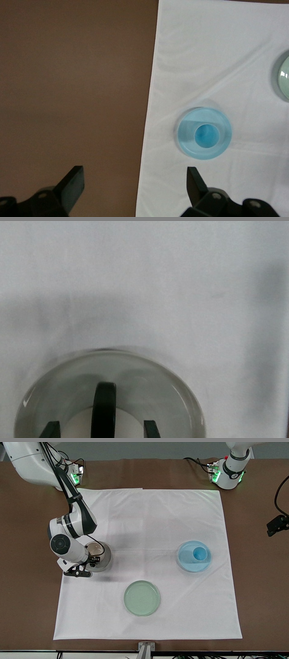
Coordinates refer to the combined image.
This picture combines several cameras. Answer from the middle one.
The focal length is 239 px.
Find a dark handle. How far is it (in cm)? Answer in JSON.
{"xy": [102, 416], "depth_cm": 16.2}
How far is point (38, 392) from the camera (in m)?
0.225
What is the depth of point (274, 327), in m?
0.216
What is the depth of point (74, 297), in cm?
21.5
